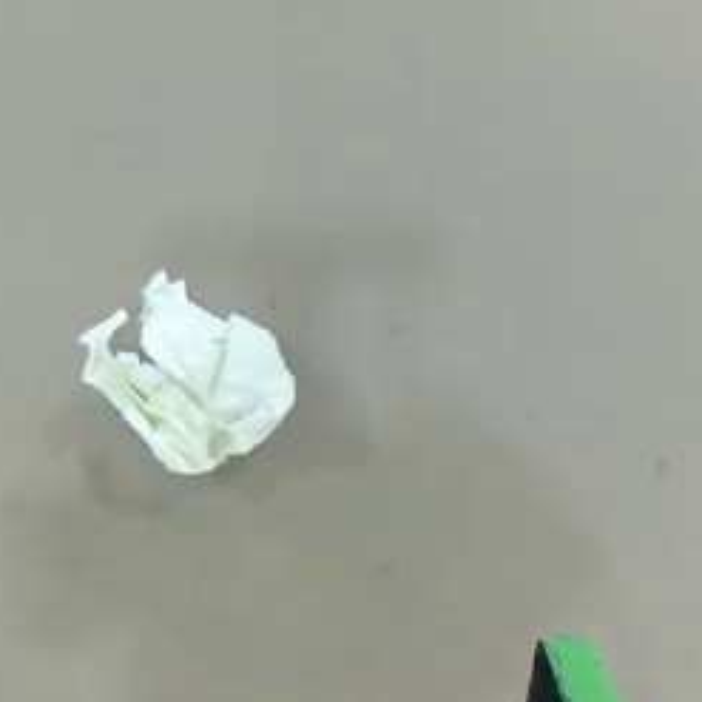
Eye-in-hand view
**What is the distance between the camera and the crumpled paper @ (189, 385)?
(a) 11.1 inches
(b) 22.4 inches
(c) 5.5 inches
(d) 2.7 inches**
(a)

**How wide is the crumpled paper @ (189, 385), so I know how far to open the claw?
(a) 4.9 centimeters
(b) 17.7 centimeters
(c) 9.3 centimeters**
(a)

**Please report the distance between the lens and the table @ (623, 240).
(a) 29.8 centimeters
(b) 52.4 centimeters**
(a)

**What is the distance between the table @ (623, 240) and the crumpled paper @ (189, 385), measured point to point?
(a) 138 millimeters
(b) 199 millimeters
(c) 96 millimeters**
(a)

